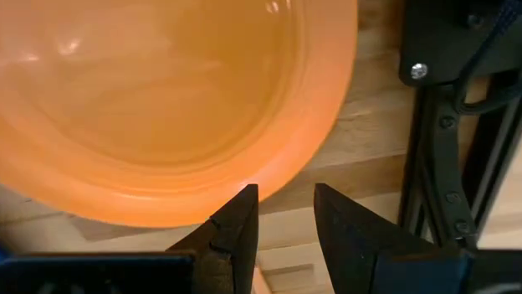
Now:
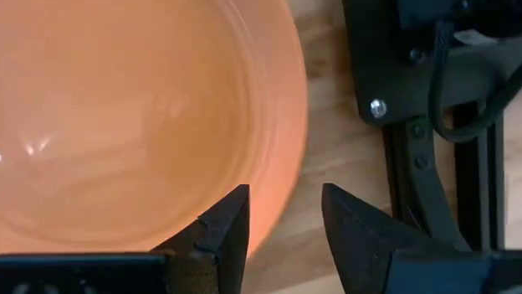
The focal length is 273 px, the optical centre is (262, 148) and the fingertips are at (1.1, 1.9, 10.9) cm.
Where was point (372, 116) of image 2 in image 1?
[411, 77]
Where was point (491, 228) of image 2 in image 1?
[488, 186]
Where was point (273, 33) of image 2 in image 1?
out of view
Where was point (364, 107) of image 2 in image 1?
[405, 67]
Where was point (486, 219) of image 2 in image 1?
[488, 176]
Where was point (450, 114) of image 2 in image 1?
[485, 81]
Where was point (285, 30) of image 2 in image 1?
out of view
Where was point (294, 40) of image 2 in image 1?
[353, 0]
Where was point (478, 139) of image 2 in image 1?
[508, 106]
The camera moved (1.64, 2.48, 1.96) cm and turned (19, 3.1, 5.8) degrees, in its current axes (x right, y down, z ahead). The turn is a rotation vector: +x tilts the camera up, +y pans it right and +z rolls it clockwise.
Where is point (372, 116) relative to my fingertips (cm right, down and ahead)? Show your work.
Match in image 1: (411, 77)
Lens distortion: small
With the camera's turn undone = (411, 77) rotated by (-19, -3.1, -5.8) degrees = (384, 157)
Disparity in y = 157 - 116 = 41 px
Pixels from centre = 157 - 148 = 9 px
Depth = (focal length * move down - pixels from centre * move ahead) / disparity = (273 * 2.48 - 9 * 1.96) / 41 = (677.04 - 17.64) / 41 = 659.4 / 41 = 16.1 cm
Right of the camera = (x - centre x) * depth / focal length = (372 - 262) * 16.1 / 273 = 6.5 cm
Down from the camera = (y - centre y) * depth / focal length = (116 - 148) * 16.1 / 273 = -1.9 cm
From the fingertips = (right, down, depth) - fingertips = (6.5, -1.9, 16.1) - (1.1, 1.9, 10.9) = (5.4, -3.8, 5.2) cm
Would closing now pinch that exact spot? no
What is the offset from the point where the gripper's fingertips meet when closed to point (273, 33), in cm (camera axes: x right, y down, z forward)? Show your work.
Match in image 1: out of view, so can't triangulate
Depth ~ 15.8 cm
Right of the camera = (x - centre x) * depth / focal length = (273 - 262) * 15.8 / 273 = 0.6 cm
Down from the camera = (y - centre y) * depth / focal length = (33 - 148) * 15.8 / 273 = -6.7 cm
From the fingertips = (right, down, depth) - fingertips = (0.6, -6.7, 15.8) - (1.1, 1.9, 10.9) = (-0.5, -8.6, 4.9) cm
Would closing now pinch that exact spot? no
